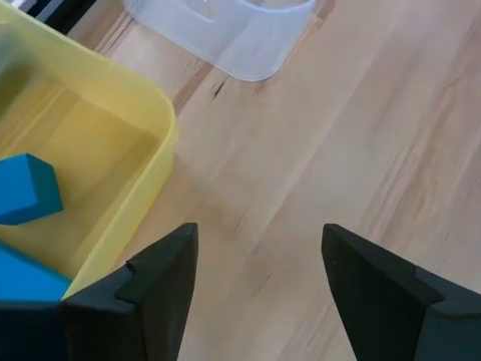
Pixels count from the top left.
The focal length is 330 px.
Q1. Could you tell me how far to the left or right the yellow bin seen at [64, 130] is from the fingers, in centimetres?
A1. left: 11.9 cm

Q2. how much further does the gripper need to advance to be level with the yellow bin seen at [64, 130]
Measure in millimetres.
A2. 105 mm

